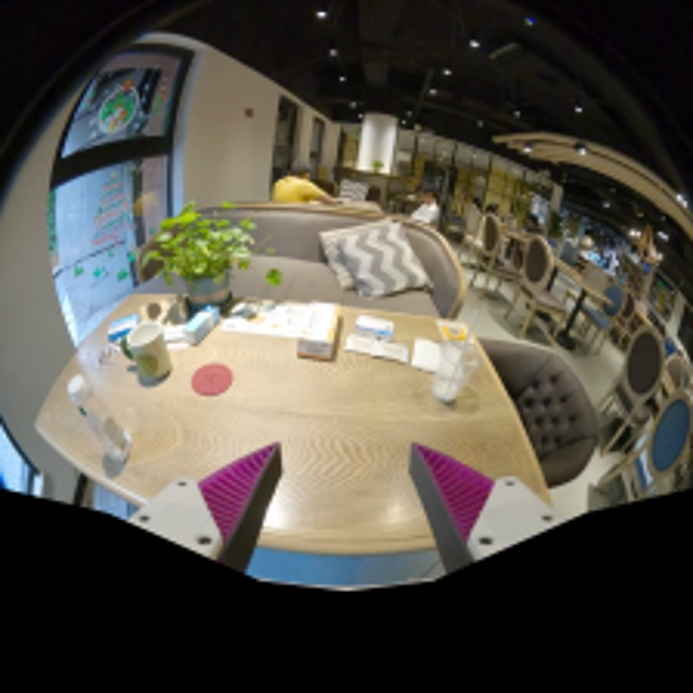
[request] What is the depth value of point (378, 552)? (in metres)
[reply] 0.282
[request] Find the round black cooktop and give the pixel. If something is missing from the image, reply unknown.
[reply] unknown
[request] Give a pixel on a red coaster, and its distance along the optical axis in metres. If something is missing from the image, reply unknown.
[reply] (211, 382), 0.486 m
